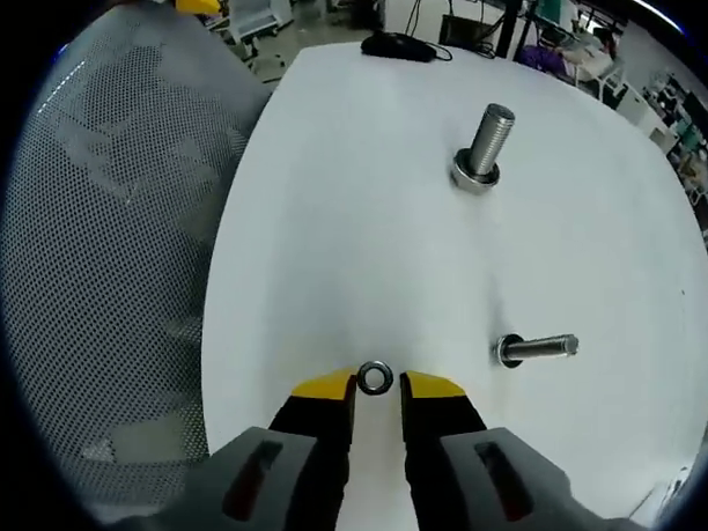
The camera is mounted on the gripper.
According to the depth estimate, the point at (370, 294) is 138 mm from the camera.
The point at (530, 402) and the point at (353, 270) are 142 mm apart.
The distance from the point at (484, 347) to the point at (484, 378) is 19 mm.
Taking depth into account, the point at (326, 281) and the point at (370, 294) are 27 mm apart.
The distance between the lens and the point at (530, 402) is 104 mm.
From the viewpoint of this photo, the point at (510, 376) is 112 mm away.
